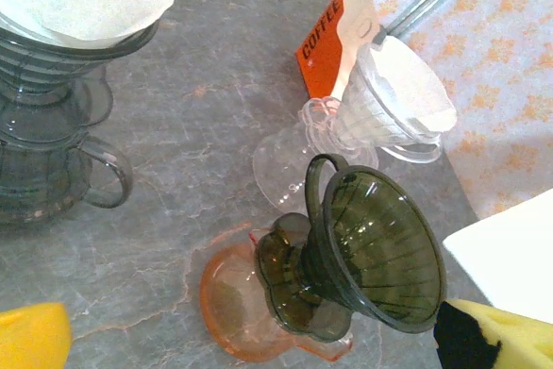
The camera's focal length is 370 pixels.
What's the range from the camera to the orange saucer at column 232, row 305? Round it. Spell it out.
Thirteen inches

